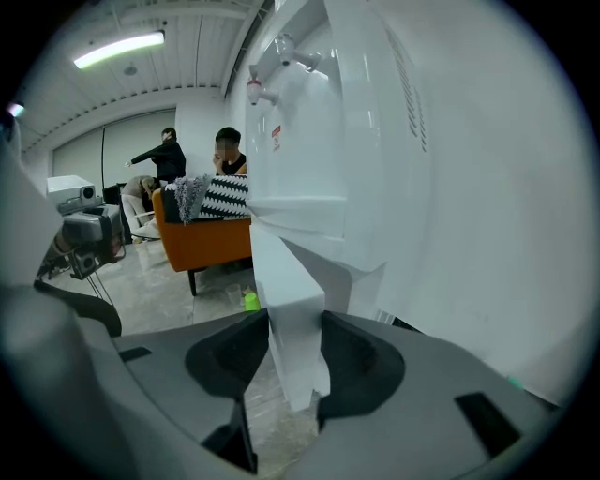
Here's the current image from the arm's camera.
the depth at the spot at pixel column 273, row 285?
That's 102 mm.
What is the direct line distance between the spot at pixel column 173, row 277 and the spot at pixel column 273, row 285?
Straight line: 1061 mm.
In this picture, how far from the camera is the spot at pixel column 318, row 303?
I'd say 95 mm.
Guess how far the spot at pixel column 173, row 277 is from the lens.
Looks like 753 mm.
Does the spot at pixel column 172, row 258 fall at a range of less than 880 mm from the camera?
yes
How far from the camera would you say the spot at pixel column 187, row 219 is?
Roughly 485 mm from the viewpoint.
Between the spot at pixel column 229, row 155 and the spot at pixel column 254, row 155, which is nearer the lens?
Looks like the spot at pixel column 254, row 155.
